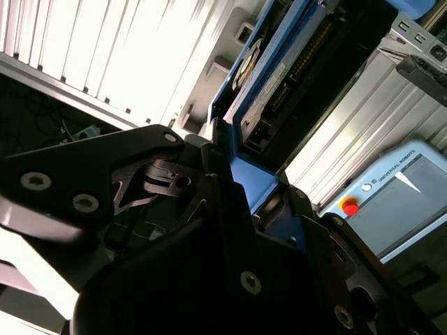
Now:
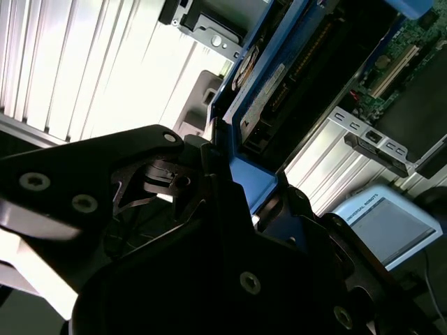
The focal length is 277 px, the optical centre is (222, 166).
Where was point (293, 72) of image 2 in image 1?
moved
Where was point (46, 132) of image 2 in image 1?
[63, 81]
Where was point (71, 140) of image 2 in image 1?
[89, 92]
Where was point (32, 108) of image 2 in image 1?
[48, 56]
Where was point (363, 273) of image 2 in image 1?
on the gripper
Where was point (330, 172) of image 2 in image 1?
[363, 128]
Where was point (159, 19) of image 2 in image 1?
out of view
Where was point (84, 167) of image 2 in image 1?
on the gripper
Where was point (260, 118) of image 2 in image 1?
moved
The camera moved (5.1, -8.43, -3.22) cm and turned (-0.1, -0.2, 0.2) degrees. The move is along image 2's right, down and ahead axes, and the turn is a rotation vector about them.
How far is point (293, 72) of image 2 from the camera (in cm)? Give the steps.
Match in image 1: it moved, so can't triangulate
Depth by eye ≈ 12.3 cm
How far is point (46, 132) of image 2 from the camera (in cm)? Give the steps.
Match in image 1: (63, 81)
Lens distortion: small
Corrected for the turn = (63, 81) rotated by (0.1, 0.2, -0.2) degrees = (64, 81)
Disparity in y = 81 − 132 = -51 px
Pixels from centre = 81 − 166 = -85 px
Depth = (focal length × move down − pixels from centre × move ahead) / disparity = (277 × (-8.43) − (-85) × (-3.22)) / (-51) = (-2335.11 − 273.7) / (-51) = -2608.81 / (-51) = 51.2 cm
